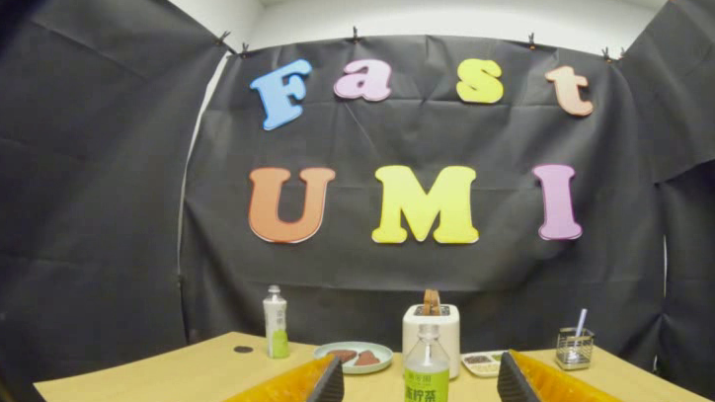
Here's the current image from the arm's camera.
Q1. Guess how far the white box @ <448, 332> is from the lens. In cm, please.
A1. Measured from the camera, the white box @ <448, 332> is 57.2 cm away.

Q2. When you look at this photo, can you tell me which of the two, the plate @ <354, 357> or the small dish @ <482, 362>, is positioned farther away from the camera that took it?
A2. Comparing the plate @ <354, 357> with the small dish @ <482, 362>, the object at greater depth is the plate.

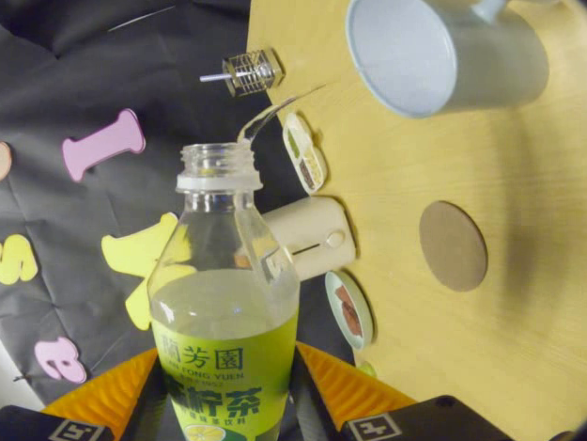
Q3. Guess how far the cream-coloured box @ <312, 235> is from the lens. In cm, please.
A3. Measured from the camera, the cream-coloured box @ <312, 235> is 54.6 cm away.

Q4. When you look at this photo, can you tell me which of the two, pixel <146, 326> or the round brown coaster @ <453, 245>, is positioned farther away from the camera that took it?
A4. Comparing pixel <146, 326> with the round brown coaster @ <453, 245>, the object at greater depth is pixel <146, 326>.

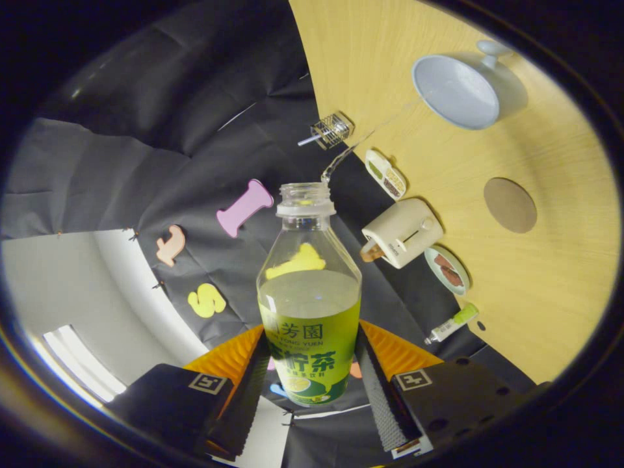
Q5. Guess how far pixel <221, 140> is from the lens. In cm, please.
A5. Measured from the camera, pixel <221, 140> is 86.3 cm away.

Q6. When you look at this photo, can you tell me which of the two, pixel <295, 265> or pixel <247, 260>, is positioned farther away from the camera that took it?
A6. Comparing pixel <295, 265> with pixel <247, 260>, the object at greater depth is pixel <247, 260>.

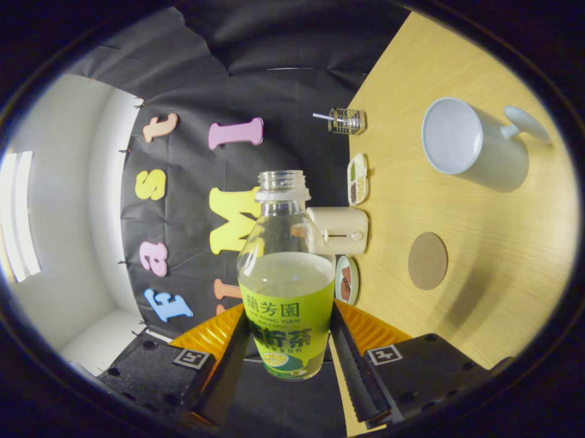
Q7. Guess how far the bottle @ <286, 286> is from the lens. In cm, please.
A7. Measured from the camera, the bottle @ <286, 286> is 8.9 cm away.

Q8. When you look at this photo, can you tell me which of the two, pixel <297, 118> or pixel <262, 257>, is positioned farther away from the camera that took it?
A8. Comparing pixel <297, 118> with pixel <262, 257>, the object at greater depth is pixel <297, 118>.

